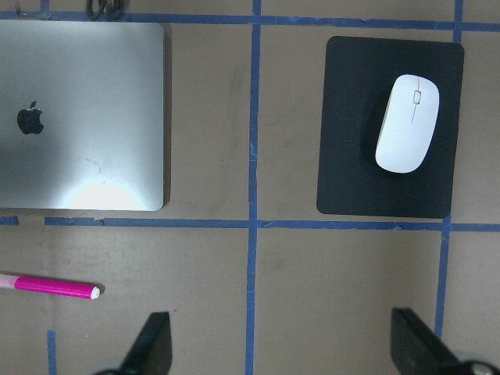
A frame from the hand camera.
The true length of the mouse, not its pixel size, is 11.2 centimeters.
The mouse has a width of 6.0 centimeters.
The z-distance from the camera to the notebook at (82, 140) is 42.3 centimeters.
